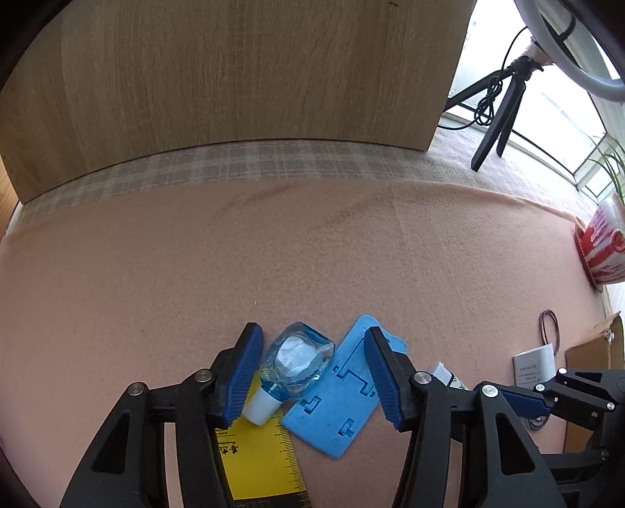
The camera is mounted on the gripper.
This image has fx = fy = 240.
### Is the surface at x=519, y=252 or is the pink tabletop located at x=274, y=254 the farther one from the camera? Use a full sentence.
Of the surface at x=519, y=252 and the pink tabletop located at x=274, y=254, the more distant from the viewpoint is the surface at x=519, y=252.

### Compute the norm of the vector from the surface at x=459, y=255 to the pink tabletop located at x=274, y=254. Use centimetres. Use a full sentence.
As the crow flies, the surface at x=459, y=255 to the pink tabletop located at x=274, y=254 is 14.3 cm.

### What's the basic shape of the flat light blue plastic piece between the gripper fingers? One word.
Rectangular

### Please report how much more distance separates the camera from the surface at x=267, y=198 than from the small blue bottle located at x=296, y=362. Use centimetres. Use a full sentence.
The surface at x=267, y=198 is more remote from the camera than the small blue bottle located at x=296, y=362 by 5.9 cm.

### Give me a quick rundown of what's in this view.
A black gripper with blue pads is over a surface covered in pinkish-tan cloth, with a clear bottle of bluish liquid, a flat blue plastic piece and a yellow item with ruler markings near its fingers. A white item with a cord and part of a cardboard box are on the right. Behind are a wood-grain panel, a black tripod by a bright window and a potted plant.

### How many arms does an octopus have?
Eight

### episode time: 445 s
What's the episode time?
445 s

